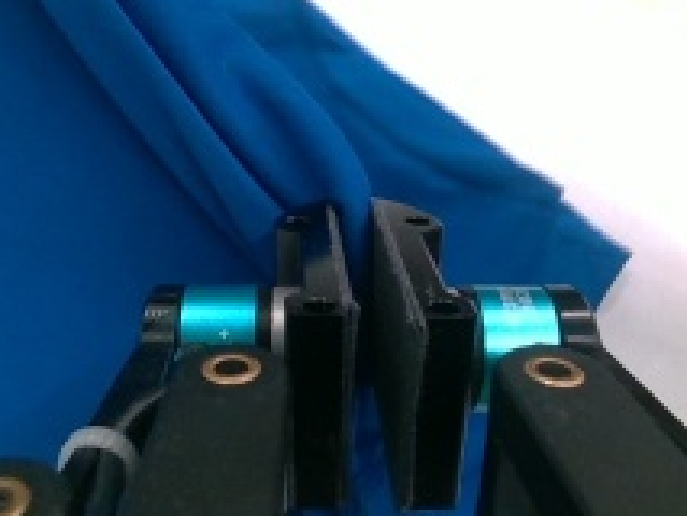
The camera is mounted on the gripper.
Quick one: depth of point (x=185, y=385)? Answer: Around 2.8 in.
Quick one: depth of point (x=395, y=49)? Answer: Around 10.4 in.
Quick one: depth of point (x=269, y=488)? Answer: Around 2.3 in.
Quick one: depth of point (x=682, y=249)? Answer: Around 10.0 in.
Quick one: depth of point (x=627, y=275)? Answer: Around 9.3 in.
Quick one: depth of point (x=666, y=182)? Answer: Around 10.9 in.
